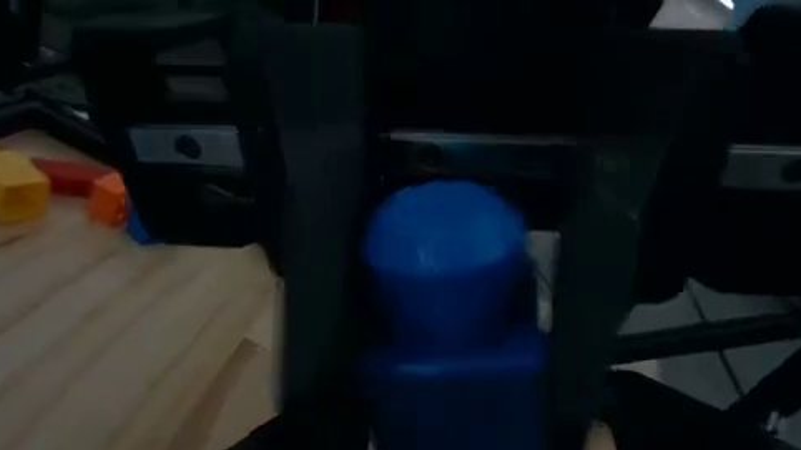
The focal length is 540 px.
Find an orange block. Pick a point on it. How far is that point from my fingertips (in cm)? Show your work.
Where the fingertips would meet: at (497, 397), depth ≈ 11.0 cm
Orange block: at (108, 190), depth ≈ 40.8 cm
Ahead = object depth − fingertip depth = 40.8 − 11.0 = 29.8 cm
Right of the fingertips ≈ -26.9 cm
Down from the fingertips ≈ -10.6 cm
Distance = √(ahead² + right² + down²) = √(29.8² + (-26.9)² + (-10.6)²) = 41.5 cm
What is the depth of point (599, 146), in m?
0.09
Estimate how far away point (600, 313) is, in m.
0.07
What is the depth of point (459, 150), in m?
0.12
